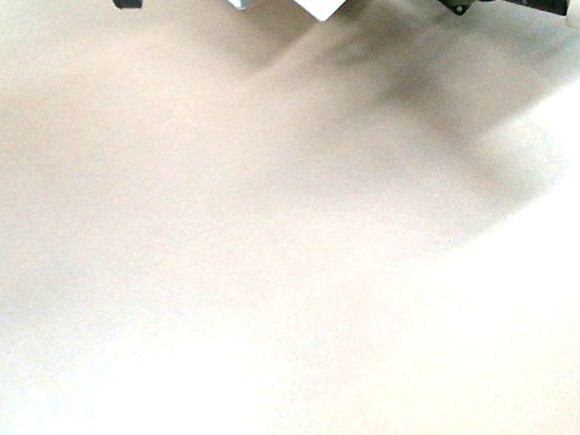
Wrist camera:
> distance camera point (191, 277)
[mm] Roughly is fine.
476 mm
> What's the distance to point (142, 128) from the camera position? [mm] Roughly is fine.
496 mm
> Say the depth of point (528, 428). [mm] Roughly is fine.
472 mm
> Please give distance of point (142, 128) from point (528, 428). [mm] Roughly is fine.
448 mm
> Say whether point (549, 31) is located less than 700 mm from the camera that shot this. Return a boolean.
True
